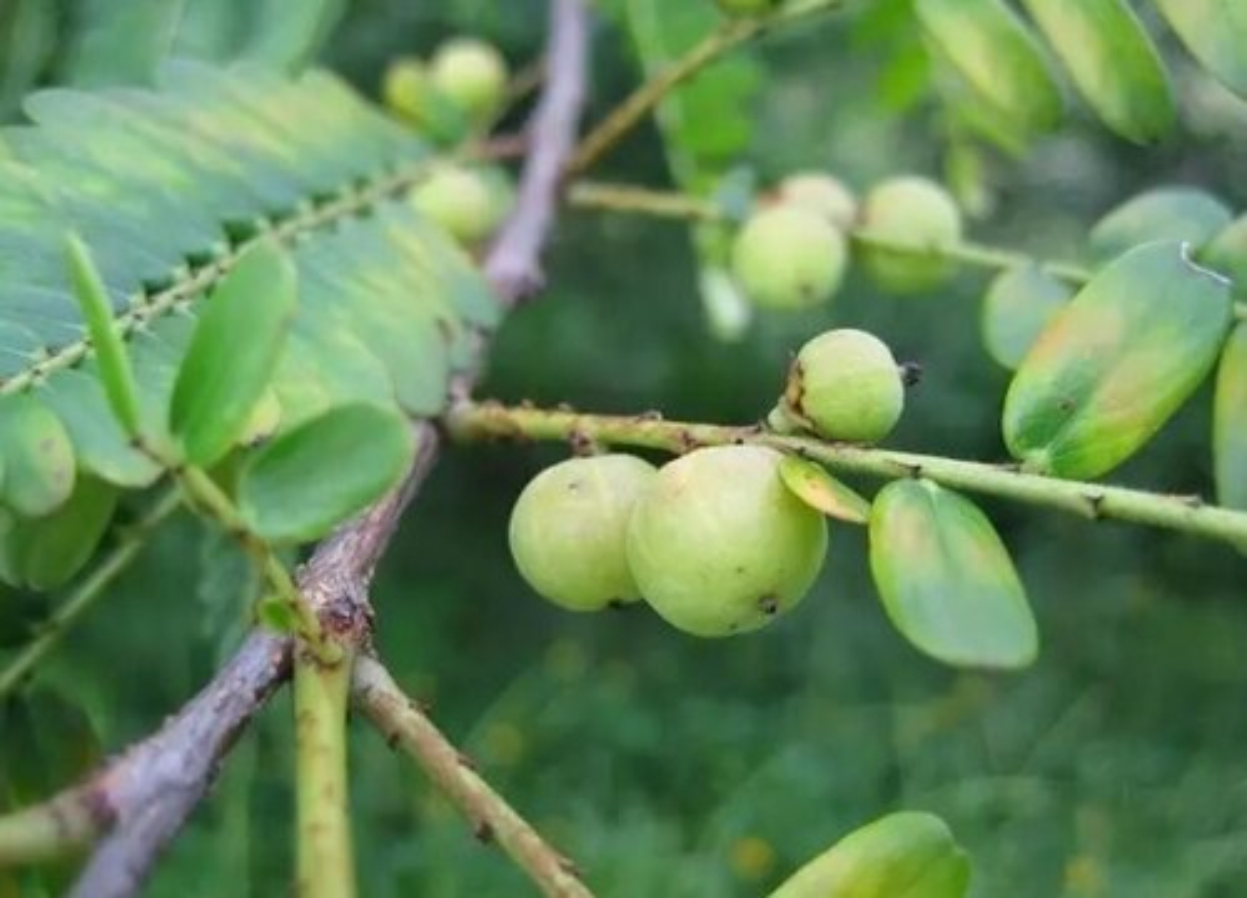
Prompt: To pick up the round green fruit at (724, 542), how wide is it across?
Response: About 0.5 inches.

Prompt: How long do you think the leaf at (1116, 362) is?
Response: About 0.7 inches.

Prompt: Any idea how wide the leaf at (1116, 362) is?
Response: About 0.4 inches.

